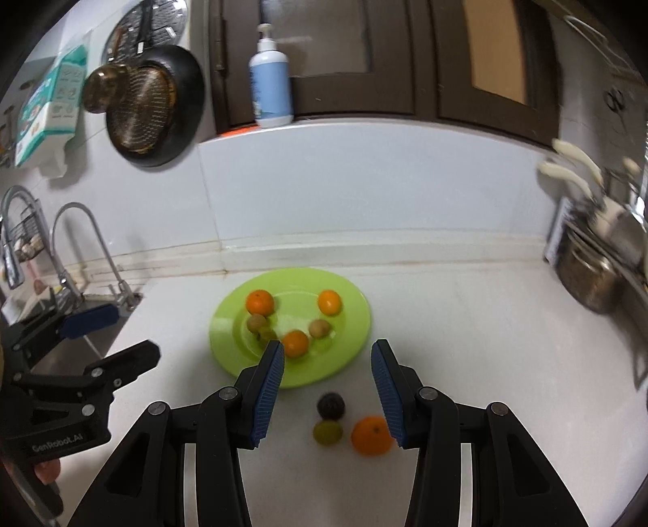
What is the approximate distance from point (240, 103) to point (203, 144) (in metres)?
0.102

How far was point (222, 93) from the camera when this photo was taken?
12.45 inches

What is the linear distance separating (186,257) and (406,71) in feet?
1.720

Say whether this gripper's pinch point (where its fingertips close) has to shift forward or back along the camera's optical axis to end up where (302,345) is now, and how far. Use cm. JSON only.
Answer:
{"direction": "forward", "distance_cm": 14.2}

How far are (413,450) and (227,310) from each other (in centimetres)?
29.4

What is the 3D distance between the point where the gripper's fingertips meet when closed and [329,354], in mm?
153

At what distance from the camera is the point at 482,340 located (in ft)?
0.921

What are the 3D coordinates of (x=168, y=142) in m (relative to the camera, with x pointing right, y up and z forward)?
(-0.243, 0.207, 0.282)

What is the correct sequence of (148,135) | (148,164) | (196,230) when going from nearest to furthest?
1. (148,135)
2. (148,164)
3. (196,230)

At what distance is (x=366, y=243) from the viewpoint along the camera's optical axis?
41.2 centimetres

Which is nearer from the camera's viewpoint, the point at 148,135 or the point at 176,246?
the point at 148,135

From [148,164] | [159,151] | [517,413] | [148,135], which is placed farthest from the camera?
[148,164]

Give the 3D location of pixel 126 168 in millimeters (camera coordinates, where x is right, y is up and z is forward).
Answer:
(-378, 207, 320)

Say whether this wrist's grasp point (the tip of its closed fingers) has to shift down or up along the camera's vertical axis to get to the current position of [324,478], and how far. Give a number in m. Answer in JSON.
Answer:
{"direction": "down", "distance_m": 0.140}

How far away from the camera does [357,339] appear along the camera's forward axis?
0.283m

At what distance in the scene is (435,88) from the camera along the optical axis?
310 millimetres

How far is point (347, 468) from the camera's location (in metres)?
0.177

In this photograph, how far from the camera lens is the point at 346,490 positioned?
0.159 metres

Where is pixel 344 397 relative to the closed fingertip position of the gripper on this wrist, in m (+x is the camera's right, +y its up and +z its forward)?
(0.017, -0.087, 0.111)

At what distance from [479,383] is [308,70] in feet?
1.716

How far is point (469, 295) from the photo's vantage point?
354 millimetres

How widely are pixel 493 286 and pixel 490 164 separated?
0.699ft

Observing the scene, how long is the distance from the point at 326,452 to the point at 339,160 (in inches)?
14.58

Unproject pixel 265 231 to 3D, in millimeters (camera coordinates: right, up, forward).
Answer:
(-106, 80, 414)

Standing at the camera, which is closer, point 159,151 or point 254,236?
point 159,151

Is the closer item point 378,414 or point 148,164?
point 378,414

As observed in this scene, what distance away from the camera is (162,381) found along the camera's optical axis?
25.1 cm
